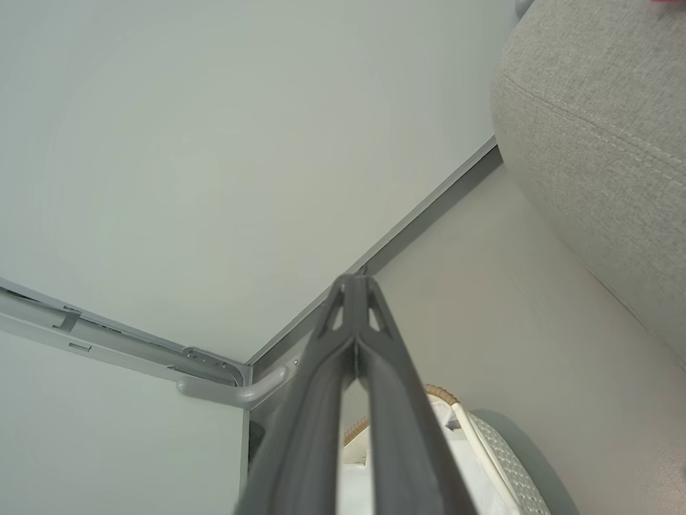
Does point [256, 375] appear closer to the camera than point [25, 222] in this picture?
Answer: no
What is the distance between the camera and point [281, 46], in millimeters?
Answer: 494
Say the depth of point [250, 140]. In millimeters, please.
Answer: 569
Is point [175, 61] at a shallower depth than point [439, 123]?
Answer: yes
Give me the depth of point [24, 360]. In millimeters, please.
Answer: 567
